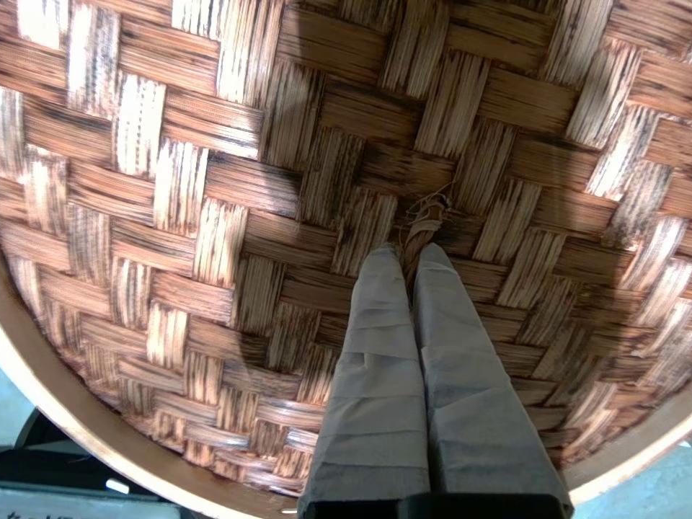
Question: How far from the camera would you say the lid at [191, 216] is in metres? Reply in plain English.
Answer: 0.141 meters, roughly.

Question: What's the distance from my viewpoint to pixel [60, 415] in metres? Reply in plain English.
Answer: Roughly 0.169 meters from the viewpoint.

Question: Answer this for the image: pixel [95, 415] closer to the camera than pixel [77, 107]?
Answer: nope

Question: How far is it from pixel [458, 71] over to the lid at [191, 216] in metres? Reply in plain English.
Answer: My estimate is 0.086 meters.

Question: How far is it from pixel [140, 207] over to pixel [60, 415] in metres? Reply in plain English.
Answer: That's roughly 0.086 meters.

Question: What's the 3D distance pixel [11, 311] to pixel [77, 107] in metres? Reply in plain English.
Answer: The distance is about 0.075 meters.

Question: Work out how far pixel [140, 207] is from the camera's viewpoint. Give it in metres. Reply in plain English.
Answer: I'd say 0.141 meters.

